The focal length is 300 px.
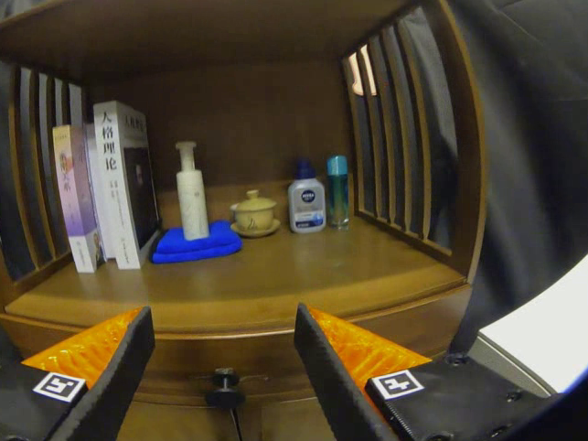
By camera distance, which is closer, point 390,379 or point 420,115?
point 390,379

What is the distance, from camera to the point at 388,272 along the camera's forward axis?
0.346 meters

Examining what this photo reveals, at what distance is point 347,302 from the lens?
28.9 centimetres

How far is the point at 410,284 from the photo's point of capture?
31.1cm

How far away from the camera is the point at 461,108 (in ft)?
0.849

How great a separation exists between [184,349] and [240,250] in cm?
22.4

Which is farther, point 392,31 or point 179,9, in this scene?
point 392,31

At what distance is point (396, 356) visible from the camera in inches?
3.91

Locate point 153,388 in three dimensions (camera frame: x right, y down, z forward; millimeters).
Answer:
(-134, 212, 247)

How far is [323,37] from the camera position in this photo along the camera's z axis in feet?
1.281

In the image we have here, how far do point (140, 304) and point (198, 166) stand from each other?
339 mm

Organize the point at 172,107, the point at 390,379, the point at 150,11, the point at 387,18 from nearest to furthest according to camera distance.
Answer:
the point at 390,379 < the point at 150,11 < the point at 387,18 < the point at 172,107

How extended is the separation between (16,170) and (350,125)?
581mm

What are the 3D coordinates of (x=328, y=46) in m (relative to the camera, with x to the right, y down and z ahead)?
(0.078, -0.339, 0.437)

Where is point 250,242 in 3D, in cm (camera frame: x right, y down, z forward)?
(-6.9, 4.0, 47.7)

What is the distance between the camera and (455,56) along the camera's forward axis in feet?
0.777

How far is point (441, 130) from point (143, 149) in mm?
1004

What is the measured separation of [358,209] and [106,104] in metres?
0.494

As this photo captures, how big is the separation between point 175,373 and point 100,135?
34.4 cm

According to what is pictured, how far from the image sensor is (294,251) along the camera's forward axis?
43.6cm

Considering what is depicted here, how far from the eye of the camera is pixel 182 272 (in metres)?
0.365

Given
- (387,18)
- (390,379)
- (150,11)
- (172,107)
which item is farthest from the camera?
(172,107)

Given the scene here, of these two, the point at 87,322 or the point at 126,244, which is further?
the point at 126,244
